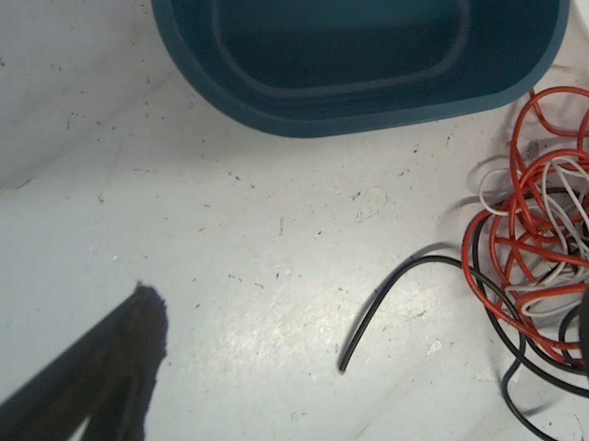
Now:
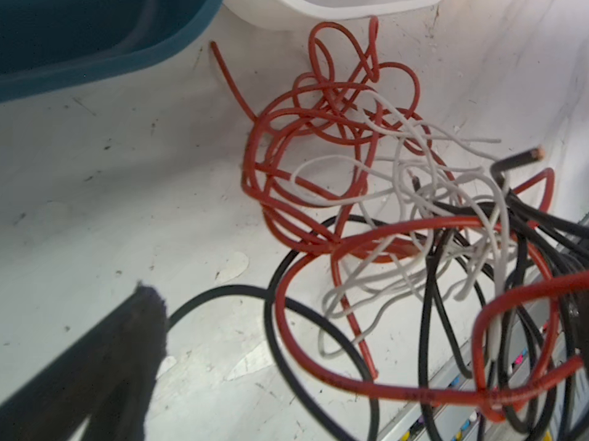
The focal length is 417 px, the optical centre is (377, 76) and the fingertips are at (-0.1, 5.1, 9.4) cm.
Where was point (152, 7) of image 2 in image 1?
[464, 37]
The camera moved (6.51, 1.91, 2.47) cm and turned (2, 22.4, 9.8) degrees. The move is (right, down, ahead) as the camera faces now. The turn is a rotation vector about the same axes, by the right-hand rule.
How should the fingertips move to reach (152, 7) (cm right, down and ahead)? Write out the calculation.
Match in image 1: (464, 37)
Lens distortion: small
With the camera's turn undone = (464, 37) rotated by (-2, -22.4, -9.8) degrees = (293, 52)
Disparity in x = 293 - 152 = 141 px
Pixels from centre = 293 - 377 = -84 px
Depth = (focal length * move right - pixels from centre * move ahead) / disparity = (417 * 6.51 - (-84) * 2.47) / 141 = (2714.67 - (-207.48)) / 141 = 2922.15 / 141 = 20.7 cm
Right of the camera ≈ -11.2 cm
Down from the camera ≈ -3.2 cm
Offset = (right, down, depth) - fingertips = (-11.2, -3.2, 20.7) - (-0.1, 5.1, 9.4) = (-11.1, -8.3, 11.3) cm
Would closing now pinch that exact spot? no
